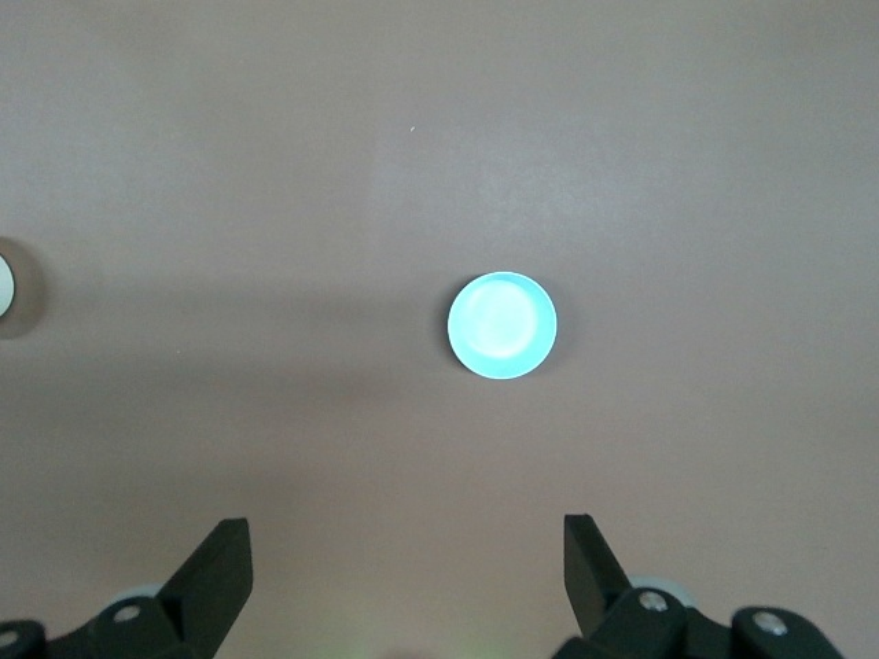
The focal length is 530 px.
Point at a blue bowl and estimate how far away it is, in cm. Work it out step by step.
Pixel: (501, 316)
Endpoints: (448, 325), (556, 325)
Size in pixels = 556 - 448 = 108 px
True size ≈ 12.3 cm
Depth = focal length * true size / size in pixels = 530 * 12.3 / 108 = 60.4 cm
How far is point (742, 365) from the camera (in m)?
0.636
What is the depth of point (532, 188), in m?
0.599
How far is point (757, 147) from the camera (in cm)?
59.1
